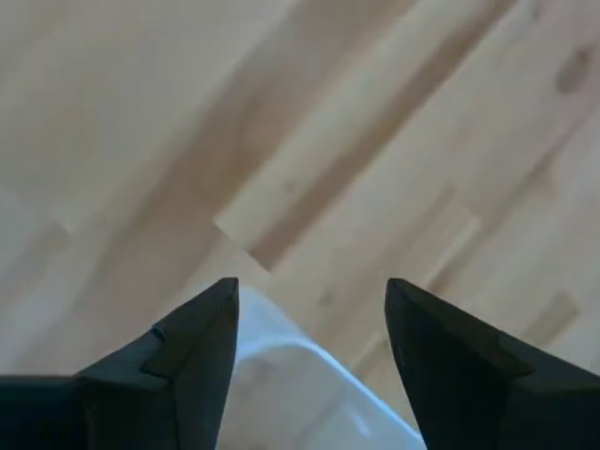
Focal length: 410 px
When point (415, 126) and point (409, 385) are compared by camera distance, the farther is point (415, 126).
When point (440, 260) and point (78, 310) are compared by camera distance, the farther is point (440, 260).
When point (261, 399) and point (115, 34) are compared by camera distance, the farther is point (261, 399).
Measured in 3D, the distance from point (78, 310) to point (261, 399) is 11.6 centimetres.
Point (409, 385) and point (53, 371) sit about 18.5 centimetres from each other.
Measured in 3D, the distance from point (440, 260) to point (415, 126) is 8.7 centimetres.
From where the picture was taken, point (53, 371) is about 19.6 centimetres away.
